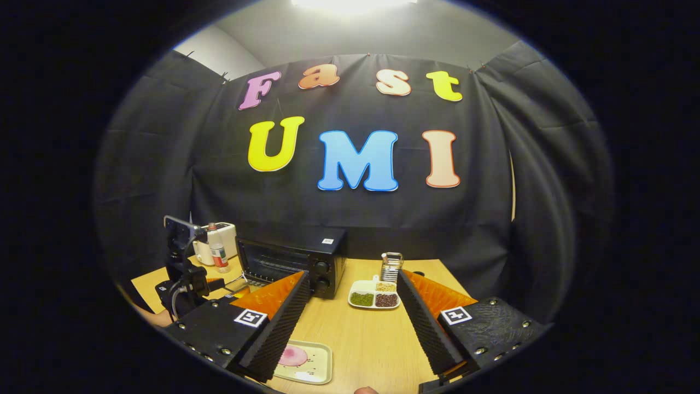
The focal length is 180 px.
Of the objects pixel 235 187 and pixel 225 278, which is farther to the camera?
pixel 235 187

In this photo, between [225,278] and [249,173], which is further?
[249,173]

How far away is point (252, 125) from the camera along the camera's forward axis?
763 millimetres

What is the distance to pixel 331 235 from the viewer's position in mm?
559

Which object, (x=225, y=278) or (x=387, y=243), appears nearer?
(x=225, y=278)

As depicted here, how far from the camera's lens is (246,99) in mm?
763

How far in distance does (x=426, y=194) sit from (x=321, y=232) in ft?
1.470

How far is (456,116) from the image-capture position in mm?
630

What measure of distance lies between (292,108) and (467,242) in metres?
1.111

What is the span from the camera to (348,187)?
716mm

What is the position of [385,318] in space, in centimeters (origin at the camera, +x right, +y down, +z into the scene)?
(8.8, 34.3, 34.9)

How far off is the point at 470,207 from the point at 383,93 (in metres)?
0.711

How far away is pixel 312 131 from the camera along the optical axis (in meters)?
0.721

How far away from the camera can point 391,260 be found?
0.547m

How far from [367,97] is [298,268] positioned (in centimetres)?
85.5

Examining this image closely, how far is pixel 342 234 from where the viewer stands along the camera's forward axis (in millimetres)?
571

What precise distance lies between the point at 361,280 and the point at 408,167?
520mm

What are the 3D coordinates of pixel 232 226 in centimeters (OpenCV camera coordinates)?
(-53.6, 13.3, 64.9)

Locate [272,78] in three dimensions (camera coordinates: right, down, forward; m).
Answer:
(-0.493, -0.859, 0.740)

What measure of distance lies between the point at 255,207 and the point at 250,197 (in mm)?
66

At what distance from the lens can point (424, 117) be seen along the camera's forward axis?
0.653 meters
